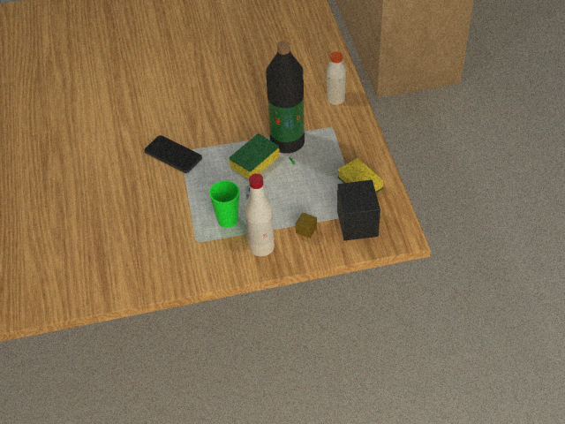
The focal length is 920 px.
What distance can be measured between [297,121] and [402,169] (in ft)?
4.29

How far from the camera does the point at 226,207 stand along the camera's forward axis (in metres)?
2.08

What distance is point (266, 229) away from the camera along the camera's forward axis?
2025 mm

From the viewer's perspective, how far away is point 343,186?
6.864 ft

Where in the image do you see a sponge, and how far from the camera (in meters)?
(359,174), 2.205 meters

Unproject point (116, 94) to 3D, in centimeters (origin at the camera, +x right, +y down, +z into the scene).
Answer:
(-44.6, -31.7, 246.5)

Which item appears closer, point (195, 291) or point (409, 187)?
point (195, 291)

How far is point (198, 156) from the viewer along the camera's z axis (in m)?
2.29

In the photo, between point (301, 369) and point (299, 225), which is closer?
point (299, 225)

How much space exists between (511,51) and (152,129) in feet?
6.75

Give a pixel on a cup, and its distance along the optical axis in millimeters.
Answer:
(225, 202), 2069 millimeters

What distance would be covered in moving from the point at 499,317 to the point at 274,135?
118.5 cm

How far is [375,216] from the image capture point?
206.2cm

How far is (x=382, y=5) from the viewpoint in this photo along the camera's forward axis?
3376 millimetres

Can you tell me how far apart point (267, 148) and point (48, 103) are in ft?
2.07

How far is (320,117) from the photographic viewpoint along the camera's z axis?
238.1cm

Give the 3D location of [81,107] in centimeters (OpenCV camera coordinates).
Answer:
(-53.4, -27.8, 243.6)

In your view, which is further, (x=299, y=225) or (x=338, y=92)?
(x=338, y=92)

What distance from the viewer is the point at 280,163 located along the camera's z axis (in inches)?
89.72
